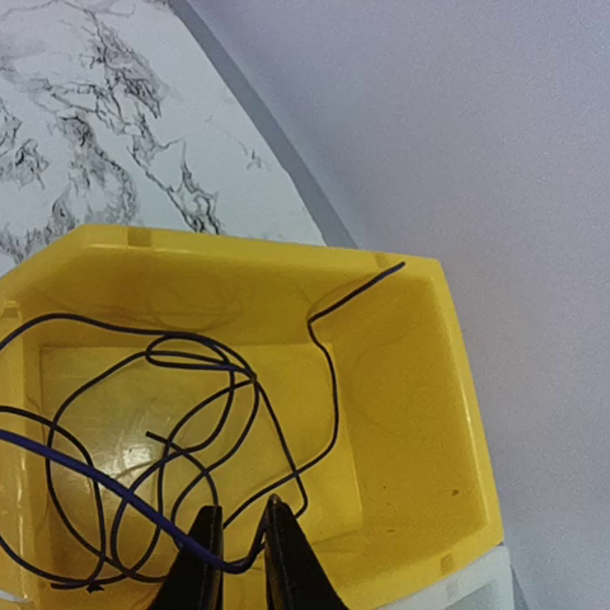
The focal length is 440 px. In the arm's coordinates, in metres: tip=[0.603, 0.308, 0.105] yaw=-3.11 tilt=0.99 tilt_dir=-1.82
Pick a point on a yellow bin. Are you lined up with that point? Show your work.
Yellow bin: pixel (402, 514)
Spot straight below the gripper: (164, 518)
Offset right in the image ≈ 0.096 m
Offset up in the image ≈ -0.003 m
Image right, in the arm's axes = (cos(yaw), sin(yaw)) = (cos(-3.11), sin(-3.11)) = (-1.000, -0.032)
Image up, in the arm's axes = (-sin(yaw), cos(yaw)) = (0.032, -1.000)
Move = offset right × image right + offset up × image up = 0.096 × (-1.000, -0.032) + (-0.003) × (0.032, -1.000) = (-0.096, 0.000) m
New position = tip + move = (0.603, 0.308) + (-0.096, 0.000) = (0.507, 0.308) m
Distance to move = √((-0.096)² + 0.000²) = 0.096 m
Lined up (within 0.02 m)? 0.096 ≥ 0.02, so no
